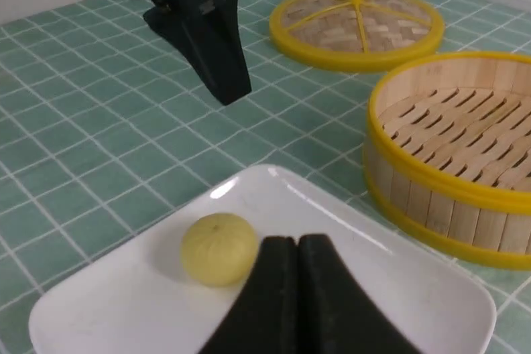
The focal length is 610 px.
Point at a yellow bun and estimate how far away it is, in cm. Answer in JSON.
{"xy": [219, 247], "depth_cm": 42.1}
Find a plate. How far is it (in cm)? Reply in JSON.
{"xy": [131, 301], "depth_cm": 43.8}
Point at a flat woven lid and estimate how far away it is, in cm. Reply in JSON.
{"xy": [357, 26], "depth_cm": 77.9}
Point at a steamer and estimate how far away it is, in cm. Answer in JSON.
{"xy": [499, 200], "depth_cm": 42.7}
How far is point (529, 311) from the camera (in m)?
0.422
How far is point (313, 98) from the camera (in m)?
0.691
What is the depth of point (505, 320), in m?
0.416
